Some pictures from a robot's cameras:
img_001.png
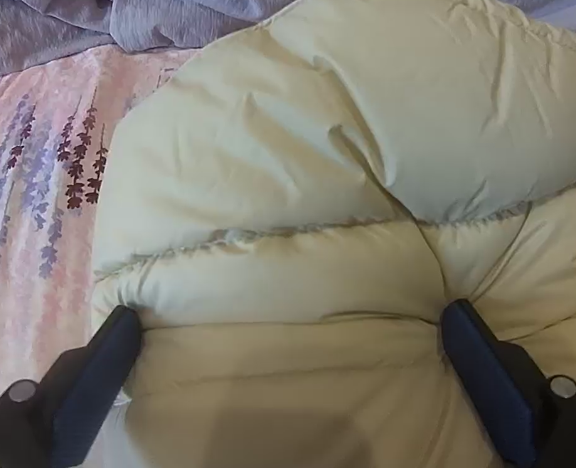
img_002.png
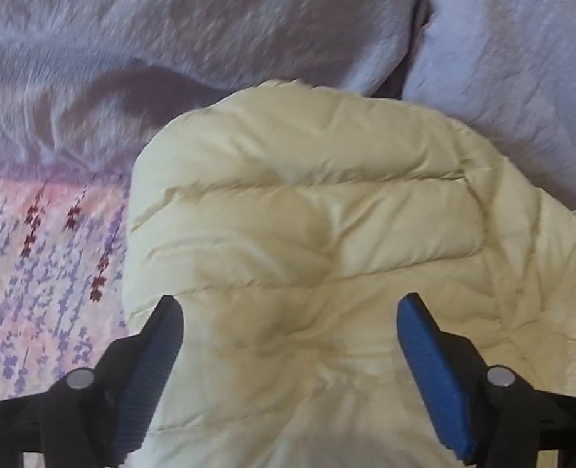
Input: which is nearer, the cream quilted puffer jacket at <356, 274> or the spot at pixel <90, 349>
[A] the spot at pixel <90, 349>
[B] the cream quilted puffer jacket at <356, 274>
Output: B
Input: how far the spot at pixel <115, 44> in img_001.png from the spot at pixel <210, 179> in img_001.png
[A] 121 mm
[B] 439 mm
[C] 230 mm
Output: C
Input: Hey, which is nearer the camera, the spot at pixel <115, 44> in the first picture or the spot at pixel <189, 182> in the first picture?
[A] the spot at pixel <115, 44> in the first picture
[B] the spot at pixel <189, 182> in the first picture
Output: B
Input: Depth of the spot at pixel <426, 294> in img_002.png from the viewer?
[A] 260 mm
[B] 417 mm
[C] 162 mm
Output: C
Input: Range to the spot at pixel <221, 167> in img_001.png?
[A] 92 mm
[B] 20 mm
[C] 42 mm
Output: A
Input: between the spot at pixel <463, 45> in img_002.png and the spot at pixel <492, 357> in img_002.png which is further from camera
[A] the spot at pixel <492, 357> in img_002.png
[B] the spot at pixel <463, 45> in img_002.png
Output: B
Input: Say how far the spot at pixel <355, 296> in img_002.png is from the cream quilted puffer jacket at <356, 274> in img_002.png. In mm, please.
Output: 10 mm
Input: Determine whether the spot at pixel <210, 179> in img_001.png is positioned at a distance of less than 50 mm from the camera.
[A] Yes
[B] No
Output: B
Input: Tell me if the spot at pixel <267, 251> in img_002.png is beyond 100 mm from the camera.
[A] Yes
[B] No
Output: A
